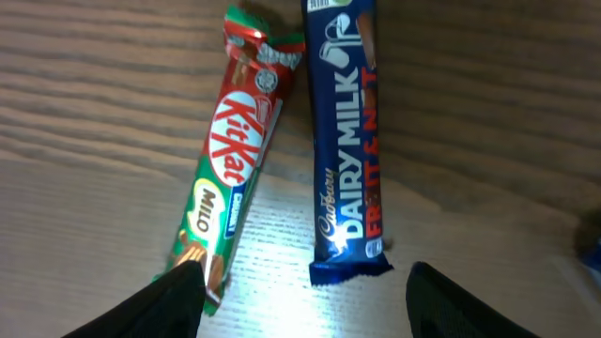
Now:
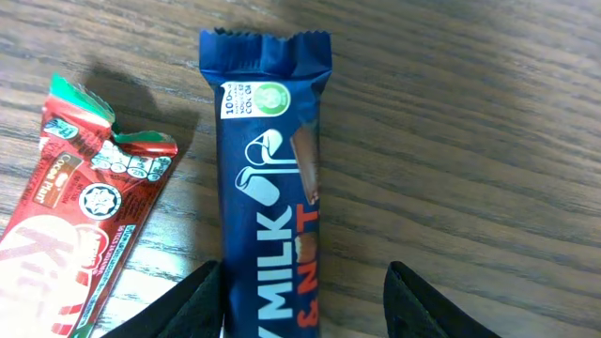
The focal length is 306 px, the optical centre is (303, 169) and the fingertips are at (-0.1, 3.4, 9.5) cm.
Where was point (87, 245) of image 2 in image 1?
[261, 109]
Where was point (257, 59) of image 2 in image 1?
out of view
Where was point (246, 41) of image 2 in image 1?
out of view
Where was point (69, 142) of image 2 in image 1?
[242, 47]
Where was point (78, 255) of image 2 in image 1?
[257, 115]
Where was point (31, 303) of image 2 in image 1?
[236, 144]
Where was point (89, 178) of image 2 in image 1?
[258, 67]
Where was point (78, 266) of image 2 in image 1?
[258, 122]
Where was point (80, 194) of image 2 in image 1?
[254, 77]
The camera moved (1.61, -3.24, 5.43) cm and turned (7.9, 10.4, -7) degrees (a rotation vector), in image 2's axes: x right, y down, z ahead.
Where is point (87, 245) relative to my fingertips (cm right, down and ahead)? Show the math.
Match in image 1: (261, 109)
Lens distortion: small
Without the rotation = (261, 109) rotated by (-7.9, -10.4, 7) degrees = (209, 142)
Parallax in x = 209 − 87 = 122 px
Pixels from centre = 209 − 303 = -94 px
Depth = (focal length × move right − pixels from centre × move ahead) / parallax = (306 × 1.61 − (-94) × 5.43) / 122 = (492.66 − (-510.42)) / 122 = 1003.08 / 122 = 8.2 cm
Right of the camera = (x − centre x) × depth / focal length = (87 − 303) × 8.2 / 306 = -5.8 cm
Down from the camera = (y − centre y) × depth / focal length = (245 − 169) × 8.2 / 306 = 2.0 cm
Offset = (right, down, depth) − fingertips = (-5.8, 2.0, 8.2) − (-0.1, 3.4, 9.5) = (-5.7, -1.4, -1.3) cm
Between the fingers? no
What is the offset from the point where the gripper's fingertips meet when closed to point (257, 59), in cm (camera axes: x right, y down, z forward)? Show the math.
Match in image 1: out of view, so can't triangulate
Estimated depth ≈ 8.4 cm
Right of the camera = (x − centre x) × depth / focal length = (257 − 303) × 8.4 / 306 = -1.3 cm
Down from the camera = (y − centre y) × depth / focal length = (59 − 169) × 8.4 / 306 = -3.0 cm
Offset = (right, down, depth) − fingertips = (-1.3, -3.0, 8.4) − (-0.1, 3.4, 9.5) = (-1.2, -6.4, -1.1) cm
Between the fingers? no
